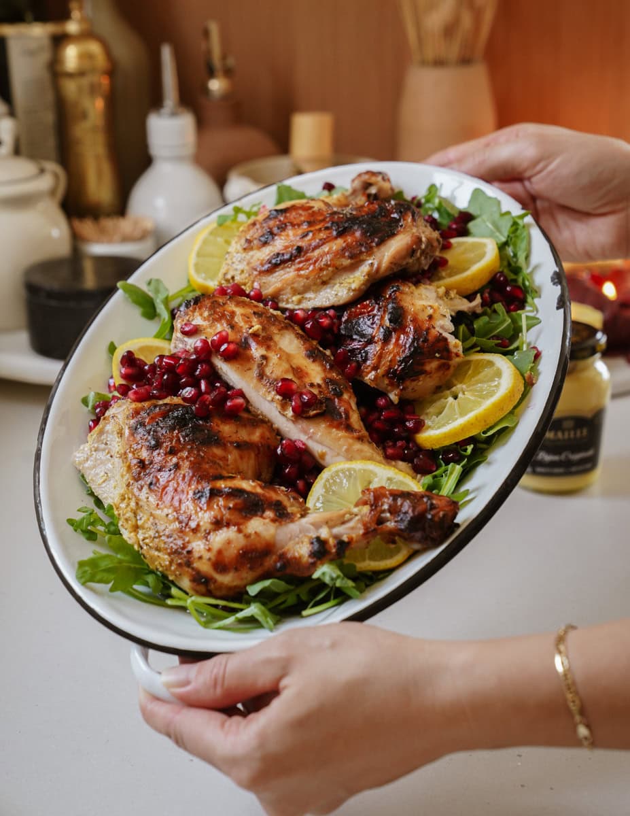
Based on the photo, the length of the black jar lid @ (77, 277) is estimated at 8.9 centimetres.
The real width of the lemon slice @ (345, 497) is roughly 6.2 centimetres.
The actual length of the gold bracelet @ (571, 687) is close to 5.7 centimetres.
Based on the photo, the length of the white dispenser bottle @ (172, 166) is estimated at 17.1 centimetres.
